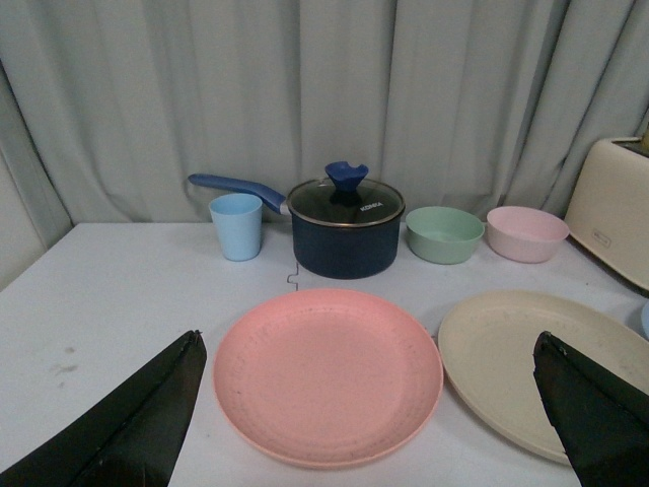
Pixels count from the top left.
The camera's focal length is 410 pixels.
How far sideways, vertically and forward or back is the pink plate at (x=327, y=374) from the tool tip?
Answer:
0.6 cm to the left, then 25.4 cm down, then 22.2 cm forward
